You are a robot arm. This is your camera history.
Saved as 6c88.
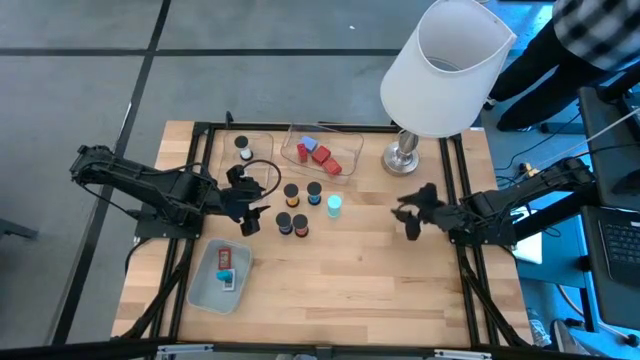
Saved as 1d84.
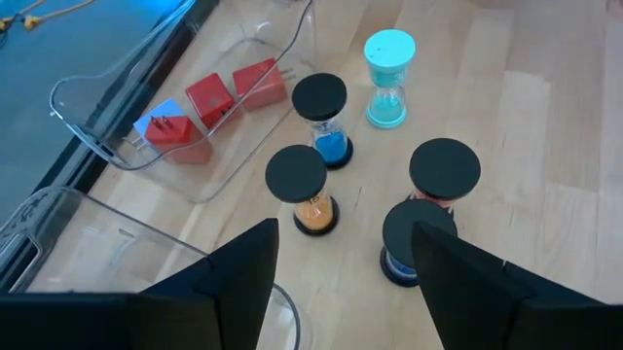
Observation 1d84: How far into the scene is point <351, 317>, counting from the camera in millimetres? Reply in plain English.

The camera's distance to point <351, 317> comes out to 276 mm.

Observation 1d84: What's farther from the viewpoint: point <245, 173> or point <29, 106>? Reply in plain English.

Of point <245, 173> and point <29, 106>, the more remote from the camera is point <29, 106>.

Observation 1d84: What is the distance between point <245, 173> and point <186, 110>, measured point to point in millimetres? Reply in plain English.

The straight-line distance between point <245, 173> and point <186, 110> is 135 mm.

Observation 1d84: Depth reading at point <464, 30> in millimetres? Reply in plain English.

From where the picture was taken, point <464, 30> is about 396 mm away.

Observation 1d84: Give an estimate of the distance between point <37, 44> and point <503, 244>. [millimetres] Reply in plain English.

A string stretched from point <37, 44> to point <503, 244> would measure 2789 mm.

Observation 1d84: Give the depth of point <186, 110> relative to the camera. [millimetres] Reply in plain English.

Along the camera's viewing axis, point <186, 110> is 413 mm out.

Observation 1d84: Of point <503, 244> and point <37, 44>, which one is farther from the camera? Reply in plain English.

For point <37, 44> versus point <503, 244>, the deeper object is point <37, 44>.

